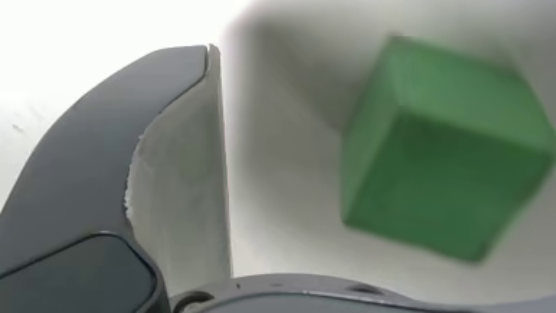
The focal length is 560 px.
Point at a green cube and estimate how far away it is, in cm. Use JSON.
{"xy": [448, 150], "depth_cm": 12.9}
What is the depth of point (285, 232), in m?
0.209
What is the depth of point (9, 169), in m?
0.221
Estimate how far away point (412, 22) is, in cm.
15.6
